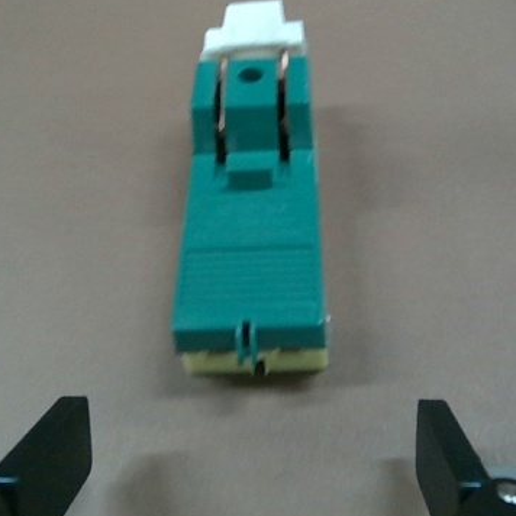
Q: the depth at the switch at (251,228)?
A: The camera is 17.6 centimetres from the switch at (251,228).
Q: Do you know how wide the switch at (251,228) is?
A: Best guess: 4.3 centimetres.
